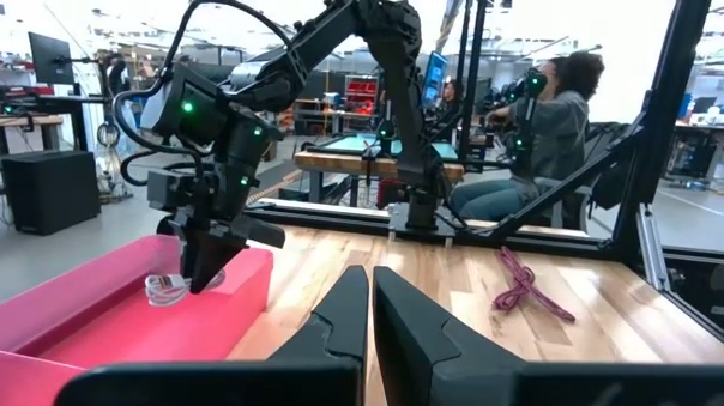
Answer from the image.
If I'm the end effector, what's the offset to the pink bin at pixel (102, 316) from my fingertips?
28.4 cm to the left, then 19.8 cm down, then 27.5 cm forward

